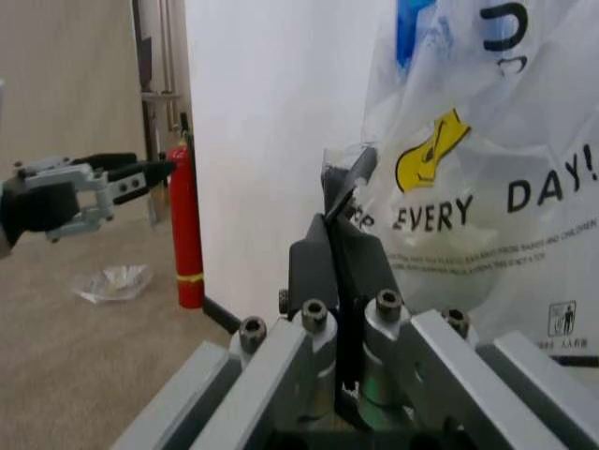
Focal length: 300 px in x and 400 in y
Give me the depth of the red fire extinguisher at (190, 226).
103.8 centimeters
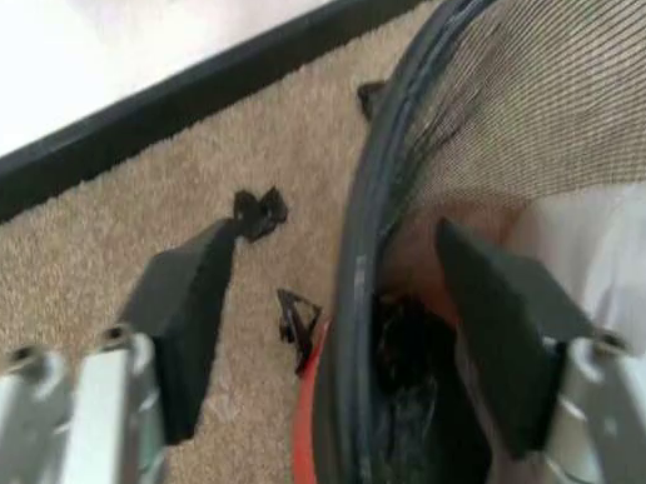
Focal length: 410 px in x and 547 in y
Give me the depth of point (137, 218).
33.9 centimeters
